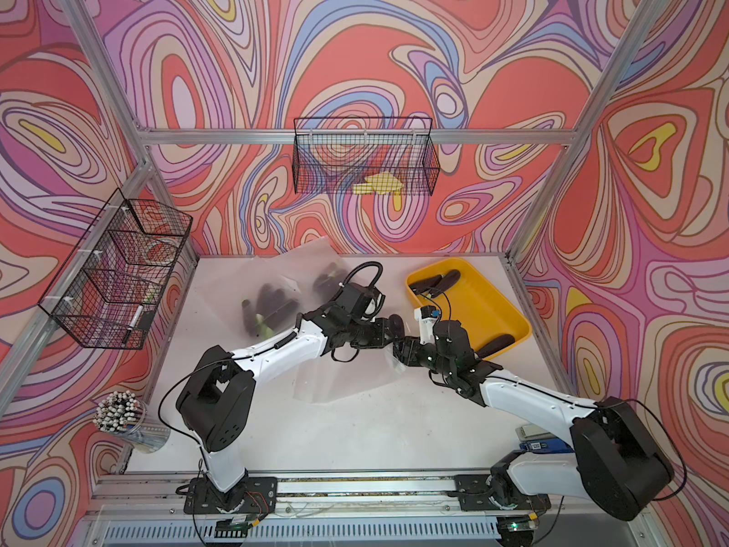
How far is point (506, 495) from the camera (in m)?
0.659
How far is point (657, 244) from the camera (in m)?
0.690
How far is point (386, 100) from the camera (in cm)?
87.1
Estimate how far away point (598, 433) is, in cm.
43.4
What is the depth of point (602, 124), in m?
0.850
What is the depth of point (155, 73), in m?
0.805
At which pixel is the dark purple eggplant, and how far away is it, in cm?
(248, 320), 101.9 cm
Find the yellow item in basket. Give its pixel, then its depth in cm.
(380, 183), 92.7 cm
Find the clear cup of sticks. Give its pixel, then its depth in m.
(123, 414), 0.693 m
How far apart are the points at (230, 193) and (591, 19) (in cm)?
100.6
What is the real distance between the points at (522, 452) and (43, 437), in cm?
93.1
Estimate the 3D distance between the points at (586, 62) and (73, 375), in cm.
136.5
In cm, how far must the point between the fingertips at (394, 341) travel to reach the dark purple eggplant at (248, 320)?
45.3
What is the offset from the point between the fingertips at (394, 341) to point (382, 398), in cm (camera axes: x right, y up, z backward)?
-2.3, -16.3, -5.6
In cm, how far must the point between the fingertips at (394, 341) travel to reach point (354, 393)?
18.9
